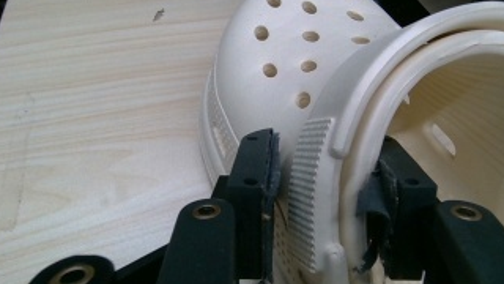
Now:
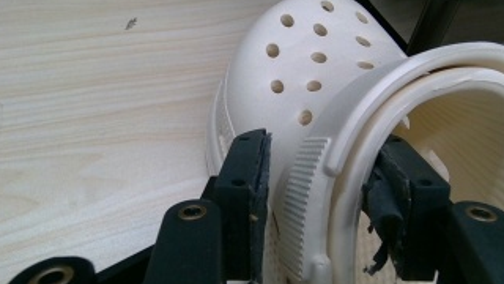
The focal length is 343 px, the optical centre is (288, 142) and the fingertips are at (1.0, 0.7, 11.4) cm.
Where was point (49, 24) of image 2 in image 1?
[77, 16]
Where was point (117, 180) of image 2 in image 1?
[147, 177]
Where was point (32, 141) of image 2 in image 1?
[63, 136]
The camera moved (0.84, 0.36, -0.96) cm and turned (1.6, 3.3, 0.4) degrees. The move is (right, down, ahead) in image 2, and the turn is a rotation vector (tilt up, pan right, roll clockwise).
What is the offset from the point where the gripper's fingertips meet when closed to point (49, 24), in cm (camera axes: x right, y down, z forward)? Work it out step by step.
Match in image 1: (77, 16)
Lens distortion: small
Corrected for the turn = (77, 16) rotated by (-1.6, -3.3, -0.4) degrees = (50, 24)
Disparity in x = 50 - 49 = 1 px, too small to triangulate
Estimated depth ≈ 25.8 cm
Right of the camera ≈ -18.2 cm
Down from the camera ≈ -9.0 cm
Offset = (right, down, depth) - fingertips = (-18.2, -9.0, 25.8) - (1.0, 0.7, 11.4) = (-19.2, -9.7, 14.4) cm
Is that point where the fingertips would close? no
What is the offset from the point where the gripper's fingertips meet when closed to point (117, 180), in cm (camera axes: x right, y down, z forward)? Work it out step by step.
Match in image 1: (147, 177)
Lens distortion: small
Corrected for the turn = (147, 177) rotated by (-1.6, -3.3, -0.4) degrees = (123, 189)
Disparity in y = 189 - 180 = 9 px, too small to triangulate
Estimated depth ≈ 18.2 cm
Right of the camera = (x - centre x) · depth / focal length = (117 - 288) · 18.2 / 343 = -9.1 cm
Down from the camera = (y - centre y) · depth / focal length = (180 - 142) · 18.2 / 343 = 2.0 cm
Offset = (right, down, depth) - fingertips = (-9.1, 2.0, 18.2) - (1.0, 0.7, 11.4) = (-10.1, 1.3, 6.8) cm
Is that point where the fingertips would close? no
